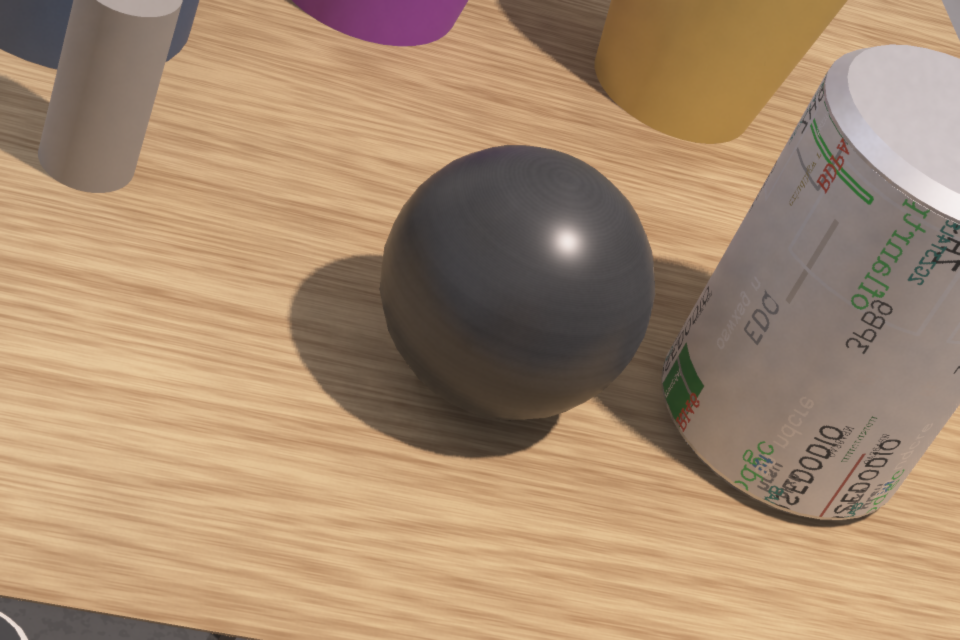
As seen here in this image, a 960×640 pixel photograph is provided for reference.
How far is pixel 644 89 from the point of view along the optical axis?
0.60 meters

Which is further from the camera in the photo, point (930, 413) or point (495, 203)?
point (930, 413)

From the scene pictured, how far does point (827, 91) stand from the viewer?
444 mm

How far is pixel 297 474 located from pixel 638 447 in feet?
0.33

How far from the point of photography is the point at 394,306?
1.477 ft

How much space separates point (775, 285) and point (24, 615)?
198 mm

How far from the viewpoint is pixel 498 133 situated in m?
0.58

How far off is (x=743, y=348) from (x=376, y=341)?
0.318 ft

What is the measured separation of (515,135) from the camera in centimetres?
57.9

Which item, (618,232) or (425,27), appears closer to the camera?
(618,232)

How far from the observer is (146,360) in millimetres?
451

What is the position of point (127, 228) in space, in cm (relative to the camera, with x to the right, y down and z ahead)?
(-9.4, -2.4, 48.4)

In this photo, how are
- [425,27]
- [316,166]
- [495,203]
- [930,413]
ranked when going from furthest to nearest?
[425,27], [316,166], [930,413], [495,203]

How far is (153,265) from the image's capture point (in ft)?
1.57

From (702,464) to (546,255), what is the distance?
3.69 inches

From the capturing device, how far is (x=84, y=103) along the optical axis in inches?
18.55

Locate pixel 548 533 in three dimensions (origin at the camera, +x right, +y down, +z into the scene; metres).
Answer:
(0.017, 0.053, 0.455)

